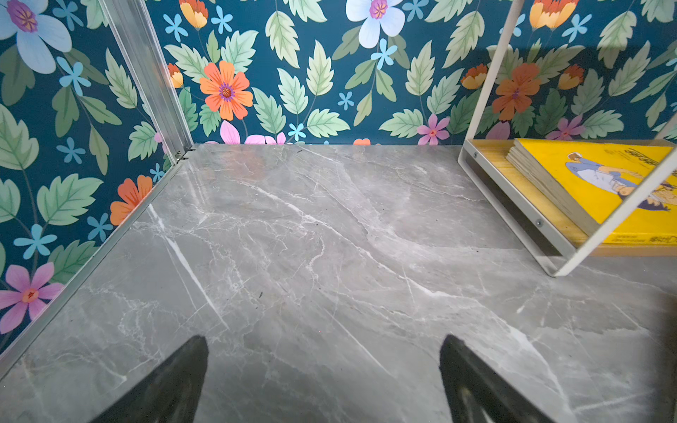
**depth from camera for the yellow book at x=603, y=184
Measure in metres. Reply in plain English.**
Its depth is about 0.238 m.

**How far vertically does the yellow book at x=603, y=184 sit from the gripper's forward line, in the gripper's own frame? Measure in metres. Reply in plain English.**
The yellow book at x=603, y=184 is 0.007 m up.

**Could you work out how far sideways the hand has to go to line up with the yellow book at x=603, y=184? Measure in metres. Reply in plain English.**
Probably 0.283 m to the right.

